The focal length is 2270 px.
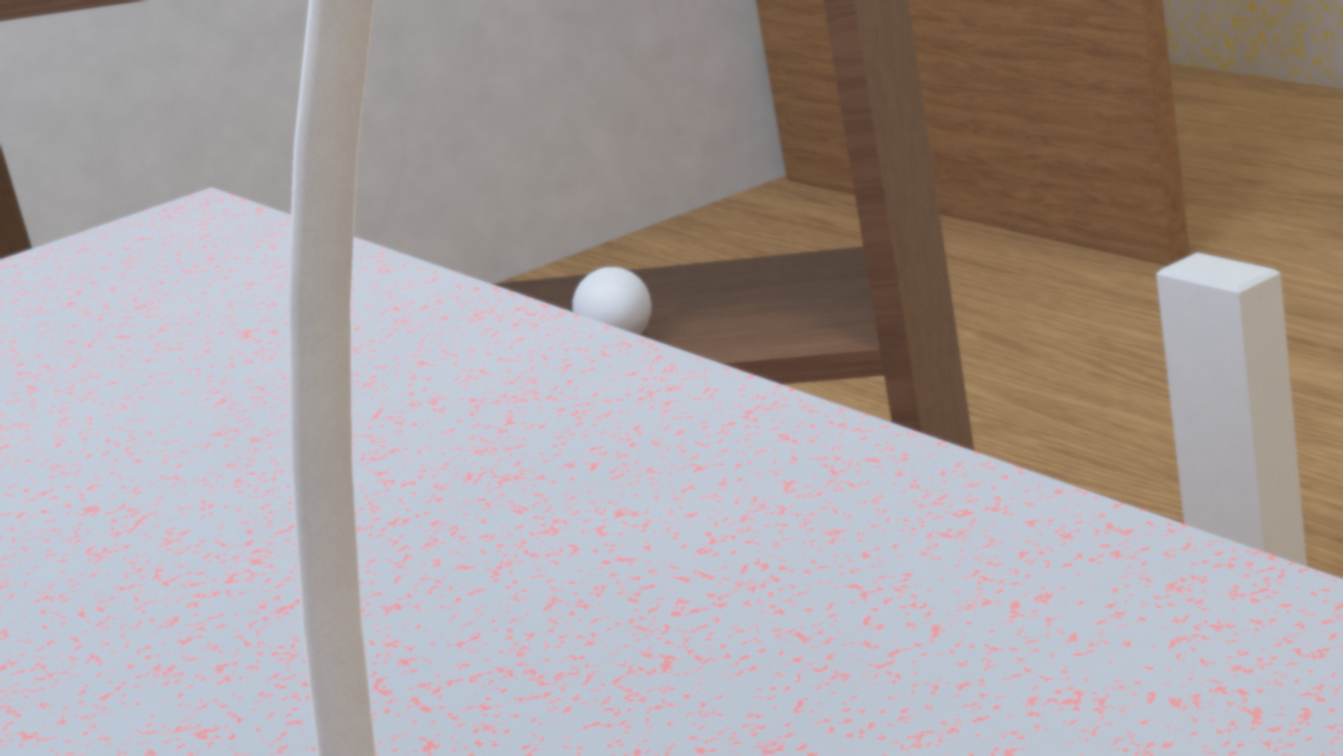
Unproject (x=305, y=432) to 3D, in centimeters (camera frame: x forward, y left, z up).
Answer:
(29.9, 4.8, -0.7)

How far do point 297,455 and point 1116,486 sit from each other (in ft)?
7.229

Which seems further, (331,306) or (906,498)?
(906,498)

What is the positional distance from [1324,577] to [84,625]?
1.159ft

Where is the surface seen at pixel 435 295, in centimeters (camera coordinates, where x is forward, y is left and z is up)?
(89.6, 9.3, 3.2)

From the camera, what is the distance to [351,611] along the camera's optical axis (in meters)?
0.309

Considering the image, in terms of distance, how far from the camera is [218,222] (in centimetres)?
105.6

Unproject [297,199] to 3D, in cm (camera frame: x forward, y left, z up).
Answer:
(29.2, 4.8, 2.3)

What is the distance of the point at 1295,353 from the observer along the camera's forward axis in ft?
8.778

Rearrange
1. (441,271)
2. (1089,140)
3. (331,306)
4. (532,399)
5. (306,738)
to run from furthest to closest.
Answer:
(1089,140)
(441,271)
(532,399)
(306,738)
(331,306)

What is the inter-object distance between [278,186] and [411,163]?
0.687 ft

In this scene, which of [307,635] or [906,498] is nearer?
[307,635]

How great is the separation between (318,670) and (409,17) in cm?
305.6

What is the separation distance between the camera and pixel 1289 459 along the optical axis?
2.005 m

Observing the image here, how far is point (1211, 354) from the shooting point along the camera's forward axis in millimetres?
1976

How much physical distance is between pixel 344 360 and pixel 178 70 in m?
2.934

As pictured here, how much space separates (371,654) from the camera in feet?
2.031

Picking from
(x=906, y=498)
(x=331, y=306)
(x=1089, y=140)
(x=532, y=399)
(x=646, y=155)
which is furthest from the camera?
(x=646, y=155)

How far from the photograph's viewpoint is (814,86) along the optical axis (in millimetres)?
3524

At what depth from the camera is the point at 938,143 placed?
10.891ft

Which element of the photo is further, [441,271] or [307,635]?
[441,271]

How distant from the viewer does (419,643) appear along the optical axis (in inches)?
24.41

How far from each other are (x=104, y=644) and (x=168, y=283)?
0.347 m
